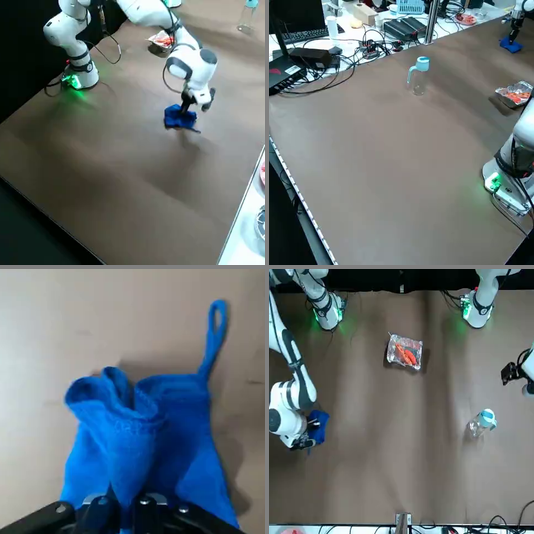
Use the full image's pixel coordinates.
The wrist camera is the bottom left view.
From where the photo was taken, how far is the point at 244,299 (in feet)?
0.440

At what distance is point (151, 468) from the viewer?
0.449ft

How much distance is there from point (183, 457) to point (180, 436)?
13mm

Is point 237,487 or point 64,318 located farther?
point 237,487

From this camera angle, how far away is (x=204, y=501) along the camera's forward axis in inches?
5.70

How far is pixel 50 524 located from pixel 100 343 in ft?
0.334

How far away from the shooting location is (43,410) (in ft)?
0.546

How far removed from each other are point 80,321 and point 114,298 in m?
0.025

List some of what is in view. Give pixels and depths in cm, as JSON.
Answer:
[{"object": "dishcloth", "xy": [142, 434], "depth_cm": 12.5}]

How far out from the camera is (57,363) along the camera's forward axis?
0.155 meters

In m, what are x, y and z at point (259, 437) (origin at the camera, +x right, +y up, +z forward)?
(0.088, -0.025, 0.158)

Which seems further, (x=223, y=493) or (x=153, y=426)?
(x=223, y=493)

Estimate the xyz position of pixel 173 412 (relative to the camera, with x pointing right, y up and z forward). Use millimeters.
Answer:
(24, -7, 138)

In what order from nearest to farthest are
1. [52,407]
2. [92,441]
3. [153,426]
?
[153,426] → [92,441] → [52,407]

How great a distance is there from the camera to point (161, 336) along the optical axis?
14.4cm

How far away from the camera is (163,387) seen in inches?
5.45

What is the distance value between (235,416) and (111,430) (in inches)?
3.38

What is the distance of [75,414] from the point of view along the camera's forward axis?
0.139m
